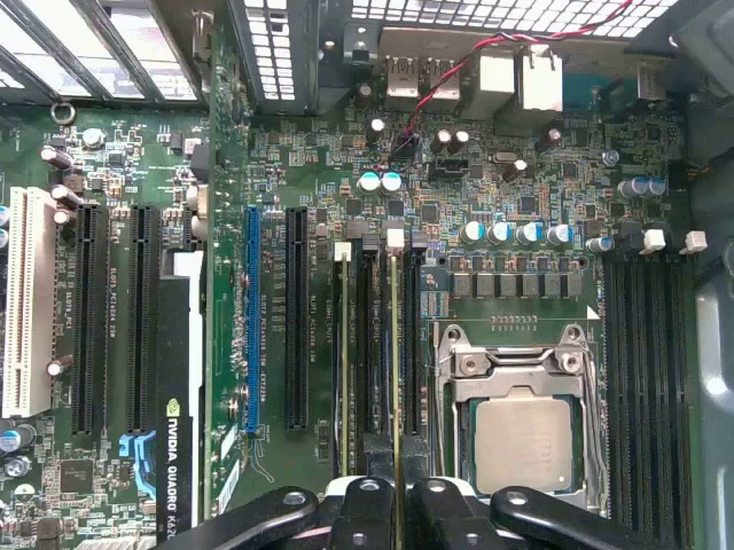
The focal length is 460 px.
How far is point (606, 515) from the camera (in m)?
0.198
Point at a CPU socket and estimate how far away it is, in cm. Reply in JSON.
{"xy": [525, 431], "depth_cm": 19.3}
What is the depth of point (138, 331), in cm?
18.2
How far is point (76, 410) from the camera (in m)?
0.175
